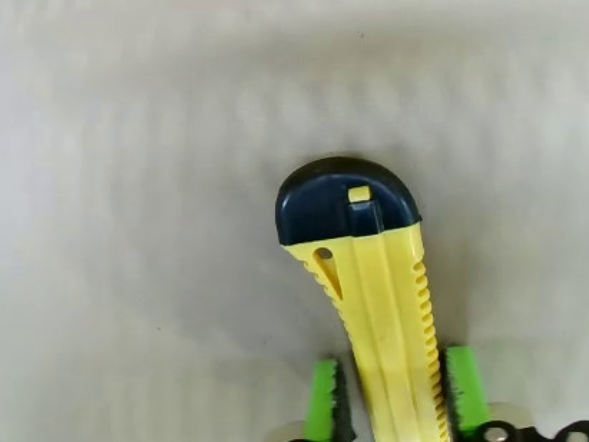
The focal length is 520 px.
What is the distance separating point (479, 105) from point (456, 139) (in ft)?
0.039

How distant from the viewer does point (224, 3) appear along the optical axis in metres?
0.139

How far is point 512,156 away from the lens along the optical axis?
0.137 m

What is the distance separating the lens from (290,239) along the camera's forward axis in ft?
0.445

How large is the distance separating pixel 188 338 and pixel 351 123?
90 mm

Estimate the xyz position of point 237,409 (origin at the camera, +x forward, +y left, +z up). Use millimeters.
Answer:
(177, 22, -67)

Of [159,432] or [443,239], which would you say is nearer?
[443,239]

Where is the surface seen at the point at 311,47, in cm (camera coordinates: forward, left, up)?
(13.8, -0.4, 4.8)

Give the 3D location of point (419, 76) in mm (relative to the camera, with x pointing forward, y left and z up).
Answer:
(135, -33, 40)

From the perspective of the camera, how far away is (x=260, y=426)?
17.7 cm

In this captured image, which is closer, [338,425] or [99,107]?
[338,425]

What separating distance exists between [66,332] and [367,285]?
0.118 meters

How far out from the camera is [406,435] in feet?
0.462

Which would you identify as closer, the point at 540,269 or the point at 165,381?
the point at 540,269

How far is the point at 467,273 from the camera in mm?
148

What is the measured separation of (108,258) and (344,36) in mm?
104

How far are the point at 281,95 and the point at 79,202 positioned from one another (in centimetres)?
7.7

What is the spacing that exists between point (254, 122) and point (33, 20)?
85 mm

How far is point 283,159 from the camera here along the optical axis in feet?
0.487

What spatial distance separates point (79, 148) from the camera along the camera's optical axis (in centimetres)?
15.8

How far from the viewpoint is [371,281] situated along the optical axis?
0.442 ft
